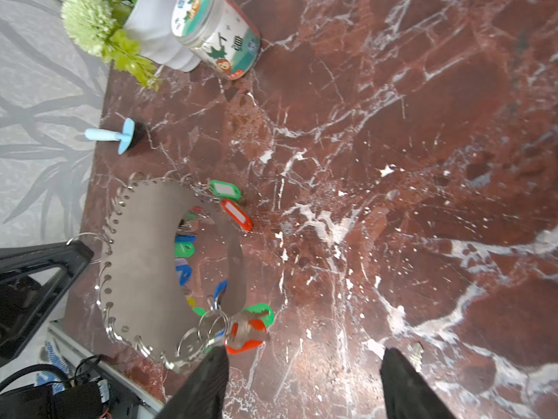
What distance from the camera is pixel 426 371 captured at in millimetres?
204

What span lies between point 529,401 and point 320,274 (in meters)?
0.180

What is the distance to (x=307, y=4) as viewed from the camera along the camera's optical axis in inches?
13.30

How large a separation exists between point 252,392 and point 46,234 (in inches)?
25.90

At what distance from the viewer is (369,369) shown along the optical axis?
231mm

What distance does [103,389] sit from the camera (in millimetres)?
472

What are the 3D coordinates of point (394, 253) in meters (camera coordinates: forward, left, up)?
(0.232, -0.108, -0.038)

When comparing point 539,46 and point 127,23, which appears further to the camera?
point 127,23

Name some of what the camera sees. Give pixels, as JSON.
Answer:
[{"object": "keyring", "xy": [145, 265]}, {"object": "orange tag", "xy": [240, 345]}]

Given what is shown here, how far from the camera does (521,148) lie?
0.187 m

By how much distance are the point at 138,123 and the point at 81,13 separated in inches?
9.45

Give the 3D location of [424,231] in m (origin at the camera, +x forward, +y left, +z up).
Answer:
(0.220, -0.130, -0.019)

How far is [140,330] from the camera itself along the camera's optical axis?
18.0 centimetres

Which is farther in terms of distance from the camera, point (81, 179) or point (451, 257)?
point (81, 179)

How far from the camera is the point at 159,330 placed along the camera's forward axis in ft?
0.605

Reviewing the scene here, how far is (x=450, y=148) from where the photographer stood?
217mm

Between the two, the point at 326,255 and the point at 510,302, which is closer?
the point at 510,302

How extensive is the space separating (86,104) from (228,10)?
59.2 centimetres
